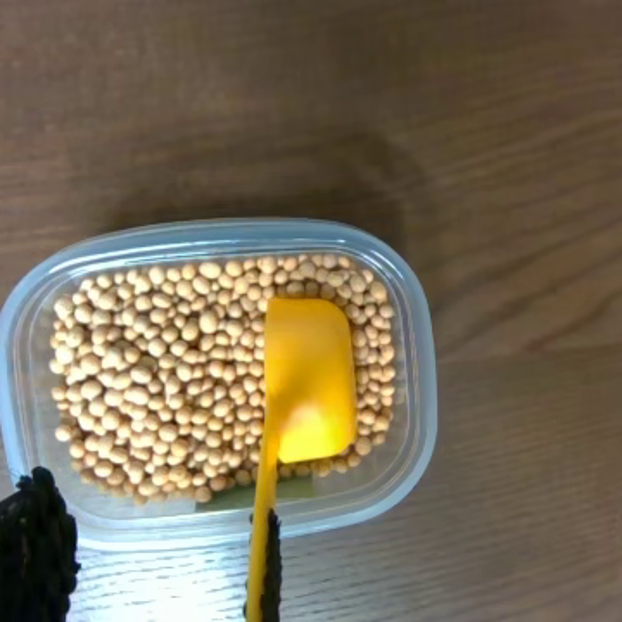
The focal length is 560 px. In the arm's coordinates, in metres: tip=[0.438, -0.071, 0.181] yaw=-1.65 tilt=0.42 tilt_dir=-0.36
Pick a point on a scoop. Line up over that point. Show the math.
Scoop: pixel (310, 429)
Going straight down, the gripper lands at: (292, 395)
Error right in the image: about 0.007 m
Error up in the image: about -0.012 m
Image right, in the arm's axes = (cos(yaw), sin(yaw)) = (cos(-1.65), sin(-1.65)) = (-0.079, -0.997)
Image up, in the arm's axes = (-sin(yaw), cos(yaw)) = (0.997, -0.079)
Move = error right * image right + error up * image up = 0.007 * (-0.079, -0.997) + (-0.012) * (0.997, -0.079) = (-0.013, -0.006) m
Target = tip + move = (0.438, -0.071) + (-0.013, -0.006) = (0.425, -0.077) m
Length of the move = sqrt((-0.013)^2 + (-0.006)^2) = 0.014 m
Lined up before the move (within 0.02 m)? 0.014 < 0.02, so yes
